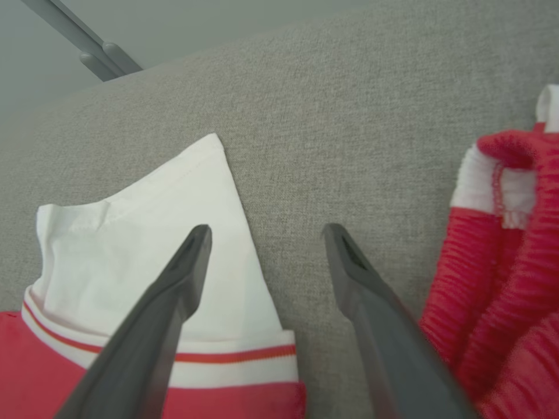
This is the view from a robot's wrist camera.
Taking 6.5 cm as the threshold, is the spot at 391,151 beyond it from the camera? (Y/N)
Y
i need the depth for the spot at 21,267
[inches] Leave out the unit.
7.3
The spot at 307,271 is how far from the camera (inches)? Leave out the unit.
4.7
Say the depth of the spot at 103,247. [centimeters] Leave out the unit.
15.0
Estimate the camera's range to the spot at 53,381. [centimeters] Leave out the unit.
12.9
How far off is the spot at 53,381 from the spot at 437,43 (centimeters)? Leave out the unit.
24.6
